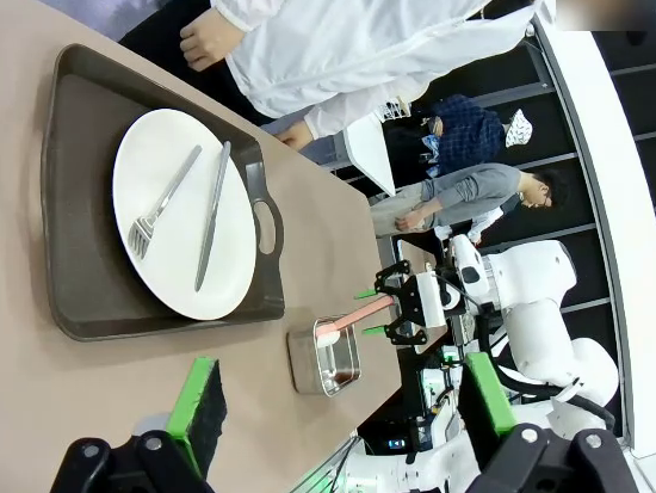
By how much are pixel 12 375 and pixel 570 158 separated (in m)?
4.998

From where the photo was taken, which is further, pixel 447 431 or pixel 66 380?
pixel 447 431

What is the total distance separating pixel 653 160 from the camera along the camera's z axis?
139.83 inches

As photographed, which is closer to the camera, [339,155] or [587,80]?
[339,155]

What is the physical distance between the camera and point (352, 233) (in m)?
1.097

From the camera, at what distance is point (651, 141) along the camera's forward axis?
3.569 m

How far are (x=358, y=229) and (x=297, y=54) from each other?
561 millimetres

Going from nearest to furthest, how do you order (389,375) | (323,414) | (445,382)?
(323,414), (389,375), (445,382)

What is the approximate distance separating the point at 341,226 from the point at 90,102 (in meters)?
0.708

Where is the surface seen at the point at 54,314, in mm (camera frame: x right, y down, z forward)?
(-223, 55, 302)

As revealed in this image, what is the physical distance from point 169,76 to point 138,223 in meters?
0.236

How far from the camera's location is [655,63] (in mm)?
3550

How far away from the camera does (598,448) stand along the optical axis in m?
0.082

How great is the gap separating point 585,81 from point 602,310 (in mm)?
2493

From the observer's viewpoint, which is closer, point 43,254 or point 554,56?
point 43,254

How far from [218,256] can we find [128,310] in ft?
0.542

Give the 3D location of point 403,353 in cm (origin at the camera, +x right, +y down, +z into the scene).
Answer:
(36.7, 52.3, 204.8)

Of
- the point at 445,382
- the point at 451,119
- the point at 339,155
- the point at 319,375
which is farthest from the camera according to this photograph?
the point at 451,119

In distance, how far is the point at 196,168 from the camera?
0.533m

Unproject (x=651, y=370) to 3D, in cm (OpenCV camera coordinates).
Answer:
(321.6, 124.2, 333.8)

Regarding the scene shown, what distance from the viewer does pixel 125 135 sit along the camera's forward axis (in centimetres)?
41.0

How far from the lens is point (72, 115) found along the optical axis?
365 mm

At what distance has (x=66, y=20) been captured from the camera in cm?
36.6
